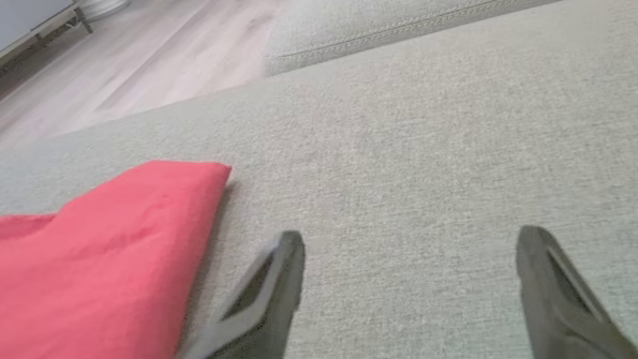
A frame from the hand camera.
The camera is separated from the point at x=80, y=56 by 2.648 m.
Out of the point at x=456, y=229 and the point at x=506, y=141, closest to the camera is the point at x=456, y=229.
For the point at x=60, y=301 versus the point at x=584, y=65, closer to the camera is the point at x=60, y=301.
